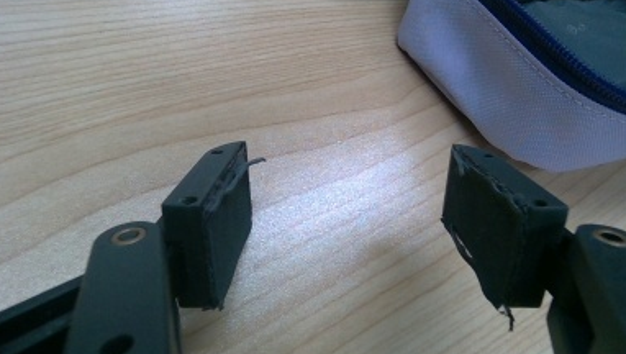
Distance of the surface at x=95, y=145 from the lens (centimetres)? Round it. approx. 11 centimetres
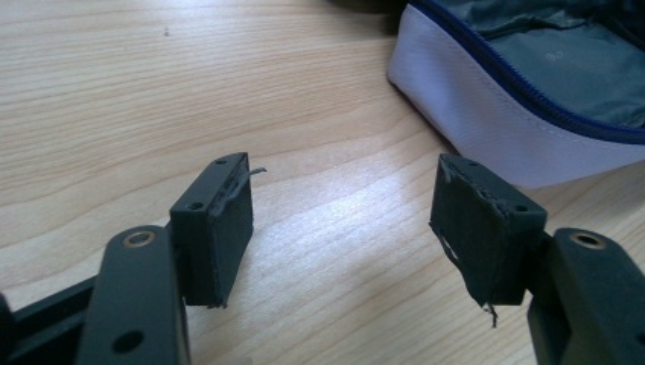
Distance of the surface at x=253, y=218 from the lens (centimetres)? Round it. approx. 12 centimetres
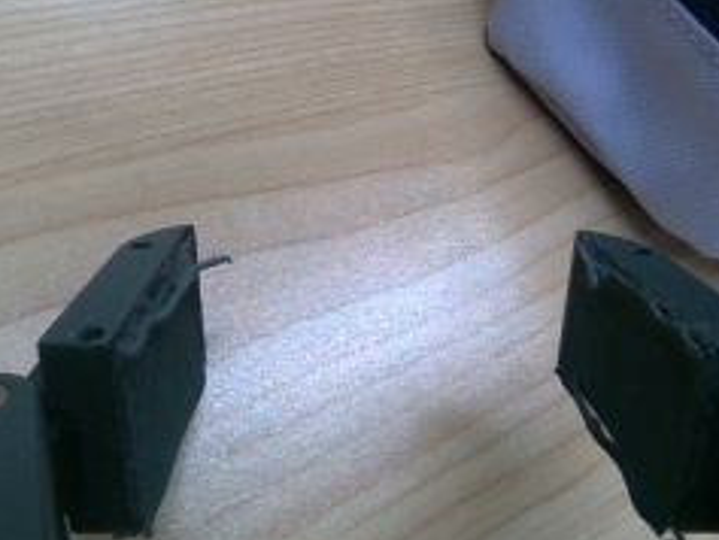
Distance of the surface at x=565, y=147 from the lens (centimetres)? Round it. approx. 16 centimetres
